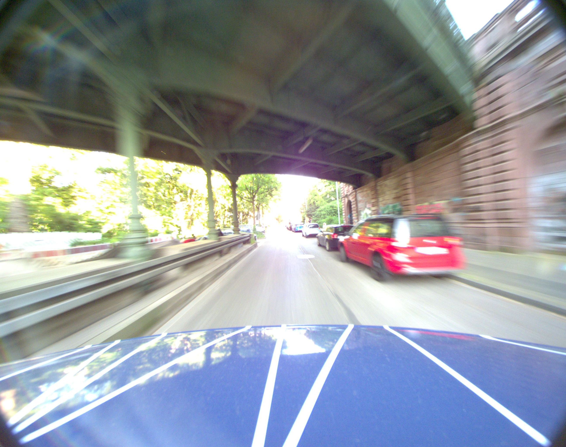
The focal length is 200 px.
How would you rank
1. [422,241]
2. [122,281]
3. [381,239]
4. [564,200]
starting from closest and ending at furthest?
[122,281] → [422,241] → [381,239] → [564,200]

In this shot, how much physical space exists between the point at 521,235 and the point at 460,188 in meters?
2.71

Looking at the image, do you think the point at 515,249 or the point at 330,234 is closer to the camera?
the point at 515,249

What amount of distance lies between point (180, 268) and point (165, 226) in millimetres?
23028

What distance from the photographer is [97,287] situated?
2.61m

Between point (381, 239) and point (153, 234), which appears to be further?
point (153, 234)

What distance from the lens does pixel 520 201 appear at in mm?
6155

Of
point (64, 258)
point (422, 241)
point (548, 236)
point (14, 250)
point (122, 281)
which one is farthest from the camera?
point (14, 250)

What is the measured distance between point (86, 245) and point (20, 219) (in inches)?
129

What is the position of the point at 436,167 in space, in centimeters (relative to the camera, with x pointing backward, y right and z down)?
(-923, 710, -271)

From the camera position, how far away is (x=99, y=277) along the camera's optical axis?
2811 mm

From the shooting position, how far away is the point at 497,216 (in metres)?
6.70

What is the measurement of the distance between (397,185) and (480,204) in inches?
220

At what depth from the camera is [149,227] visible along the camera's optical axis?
71.8 feet

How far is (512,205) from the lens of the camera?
628cm

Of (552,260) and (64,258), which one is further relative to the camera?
(64,258)

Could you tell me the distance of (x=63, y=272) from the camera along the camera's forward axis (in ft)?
17.2

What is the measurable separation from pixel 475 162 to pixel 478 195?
119 cm

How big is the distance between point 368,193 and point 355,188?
357 centimetres

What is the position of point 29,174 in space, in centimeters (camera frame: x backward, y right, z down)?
(-1208, -1549, -312)

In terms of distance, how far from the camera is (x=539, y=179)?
5934 mm

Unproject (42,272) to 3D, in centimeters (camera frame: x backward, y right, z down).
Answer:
(-353, -430, 83)

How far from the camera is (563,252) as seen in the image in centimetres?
555
